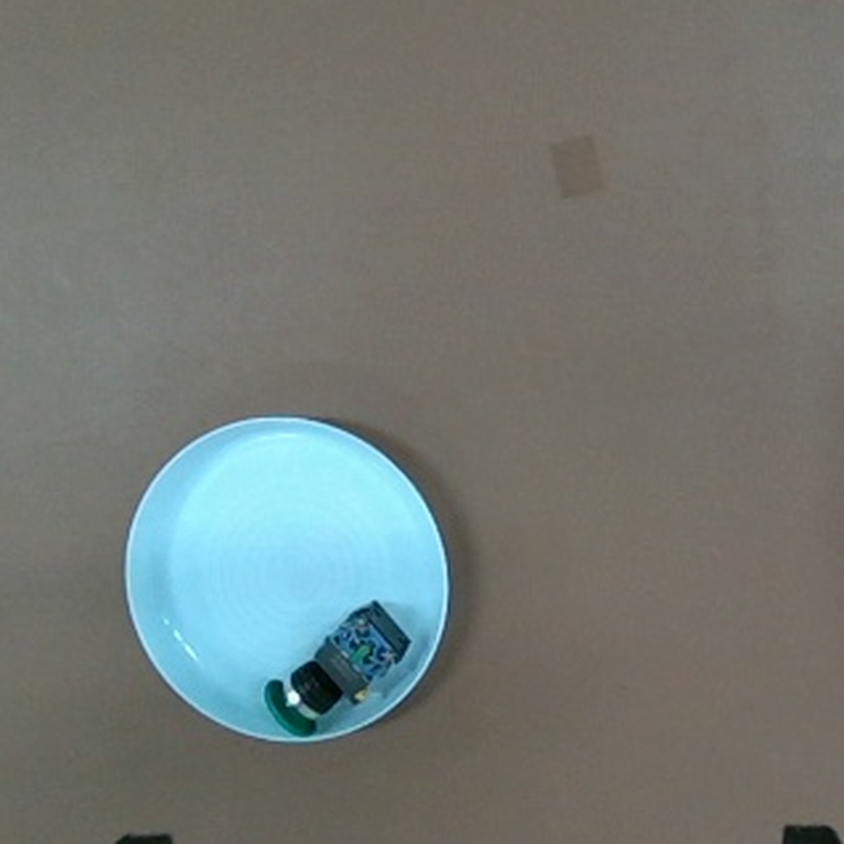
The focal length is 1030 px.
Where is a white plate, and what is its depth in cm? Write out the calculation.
Pixel: (281, 522)
Opposite edges: (128, 580), (448, 580)
Size in the image = 448 - 128 = 320 px
Real size ~ 18.6 cm
Depth = focal length * real size / size in the image = 1030 * 18.6 / 320 = 59.9 cm
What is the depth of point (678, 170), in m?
0.546
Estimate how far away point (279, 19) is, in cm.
55.6
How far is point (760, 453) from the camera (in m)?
0.559
